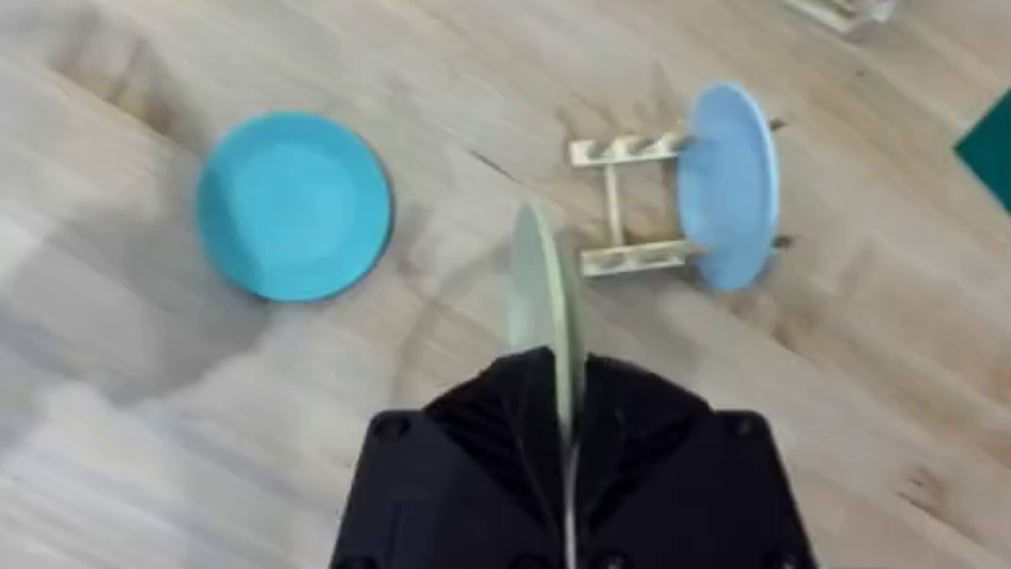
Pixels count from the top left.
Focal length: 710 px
**I'm curious how wide the blue plate near (292, 197) is.**
11.5 centimetres

**Work out how far the blue plate near (292, 197) is from the camera's viewpoint.**
43.3 centimetres

